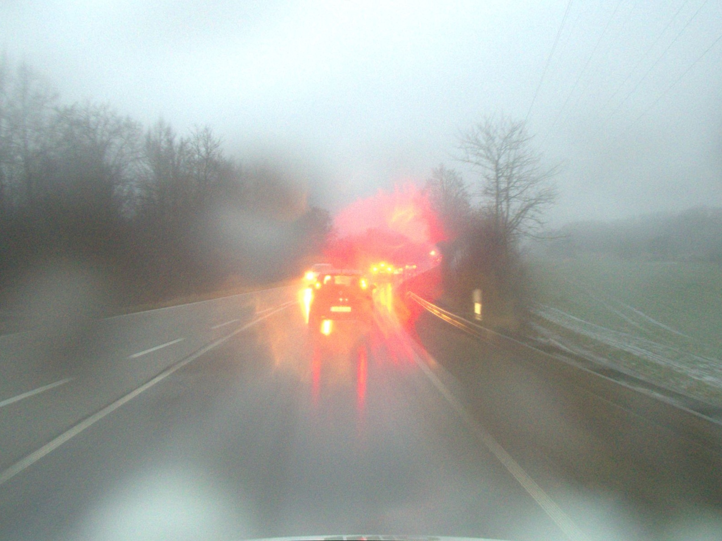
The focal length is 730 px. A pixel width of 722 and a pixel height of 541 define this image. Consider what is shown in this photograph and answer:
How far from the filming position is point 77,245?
2890cm

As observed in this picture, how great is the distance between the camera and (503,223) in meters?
29.3

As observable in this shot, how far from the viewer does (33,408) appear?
7.74m

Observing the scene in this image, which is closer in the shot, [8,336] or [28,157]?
[8,336]

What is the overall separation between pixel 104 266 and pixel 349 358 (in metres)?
16.8

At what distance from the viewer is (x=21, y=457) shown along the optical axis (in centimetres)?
588

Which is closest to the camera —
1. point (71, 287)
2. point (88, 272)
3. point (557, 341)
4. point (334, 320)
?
point (557, 341)

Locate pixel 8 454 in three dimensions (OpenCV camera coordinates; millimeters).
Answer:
(-2897, 1445, 5930)

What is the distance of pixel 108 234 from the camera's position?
32552mm

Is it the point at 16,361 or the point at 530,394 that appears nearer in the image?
the point at 530,394

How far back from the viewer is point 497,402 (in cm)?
845

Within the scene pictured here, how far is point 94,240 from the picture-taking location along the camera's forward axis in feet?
106

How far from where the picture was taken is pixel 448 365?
1202cm

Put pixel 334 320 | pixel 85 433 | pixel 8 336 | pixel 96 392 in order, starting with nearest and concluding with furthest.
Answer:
pixel 85 433 < pixel 96 392 < pixel 8 336 < pixel 334 320

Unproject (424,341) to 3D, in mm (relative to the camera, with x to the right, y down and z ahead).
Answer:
(1304, 1386, 15039)

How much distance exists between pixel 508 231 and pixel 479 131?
4311 millimetres

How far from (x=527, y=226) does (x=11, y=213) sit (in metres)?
19.2

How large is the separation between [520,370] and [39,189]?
35044 millimetres

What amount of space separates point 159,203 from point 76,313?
2832 cm

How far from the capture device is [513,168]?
2866cm

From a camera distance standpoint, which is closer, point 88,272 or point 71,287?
point 71,287

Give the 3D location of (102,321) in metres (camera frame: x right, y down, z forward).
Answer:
(-7.24, 1.37, 20.27)

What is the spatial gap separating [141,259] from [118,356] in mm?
23138
